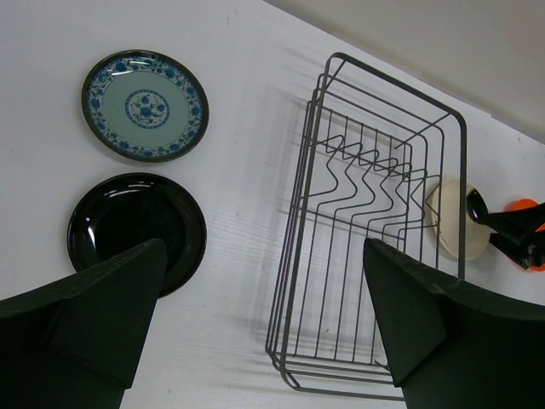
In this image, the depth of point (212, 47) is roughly 48.3 cm.
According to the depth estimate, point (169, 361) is 38.4 cm from the camera.
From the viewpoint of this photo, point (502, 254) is 65.3 cm away.
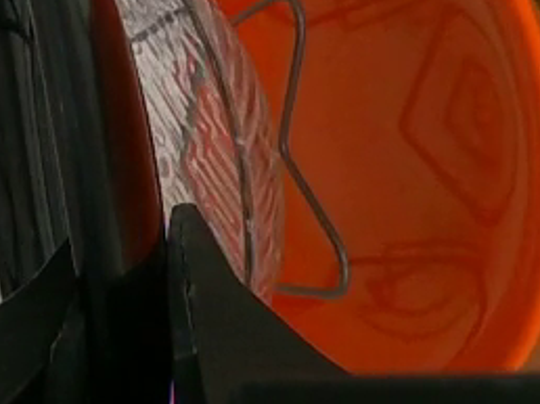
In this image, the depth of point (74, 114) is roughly 11.2 cm.
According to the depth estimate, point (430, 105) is 19.5 cm from the camera.
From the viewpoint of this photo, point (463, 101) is 18.4 cm away.
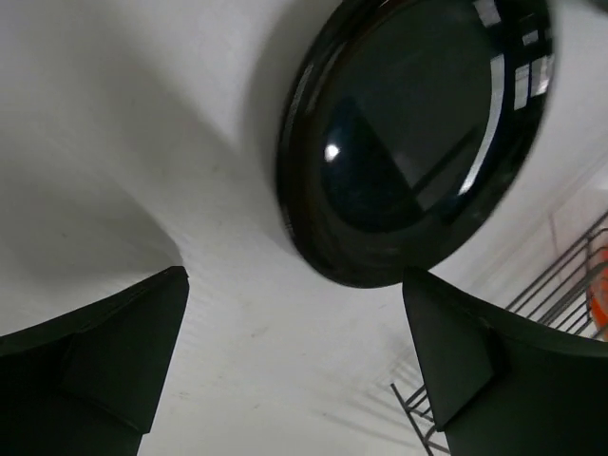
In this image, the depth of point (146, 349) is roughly 11.4 cm.
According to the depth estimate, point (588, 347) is 6.6 cm from the camera.
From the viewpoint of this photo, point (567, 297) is 40.0 cm away.
